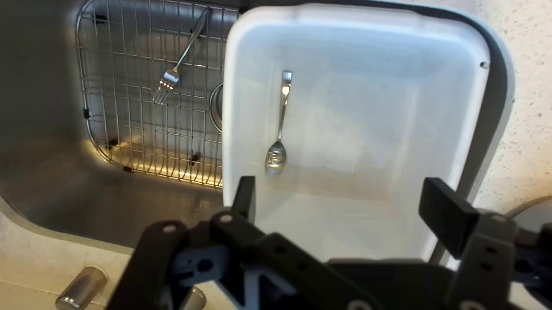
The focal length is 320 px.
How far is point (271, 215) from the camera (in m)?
0.57
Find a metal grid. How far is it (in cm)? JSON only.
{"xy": [158, 139], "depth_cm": 68.8}
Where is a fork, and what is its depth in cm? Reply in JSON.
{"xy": [169, 80], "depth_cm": 63.4}
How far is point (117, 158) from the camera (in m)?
0.72
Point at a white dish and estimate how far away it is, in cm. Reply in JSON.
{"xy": [388, 66], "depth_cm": 51.5}
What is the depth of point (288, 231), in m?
0.54
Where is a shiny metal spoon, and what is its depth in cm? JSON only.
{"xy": [277, 156], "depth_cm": 60.5}
